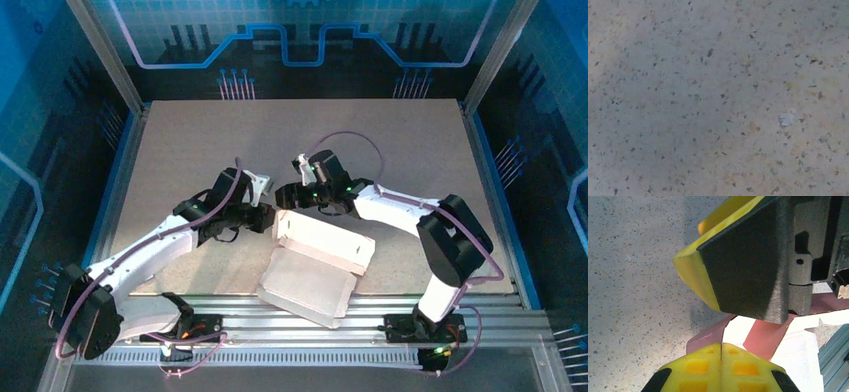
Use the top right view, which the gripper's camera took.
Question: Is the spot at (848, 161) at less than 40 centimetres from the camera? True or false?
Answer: true

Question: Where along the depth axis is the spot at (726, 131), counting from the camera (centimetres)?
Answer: 21.8 centimetres

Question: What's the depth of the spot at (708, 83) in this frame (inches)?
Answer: 9.2 inches

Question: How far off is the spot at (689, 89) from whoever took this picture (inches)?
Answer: 9.4 inches

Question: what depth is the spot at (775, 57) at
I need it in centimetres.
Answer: 21.8 centimetres

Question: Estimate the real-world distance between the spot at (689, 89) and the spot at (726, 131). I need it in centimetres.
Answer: 3.8 centimetres

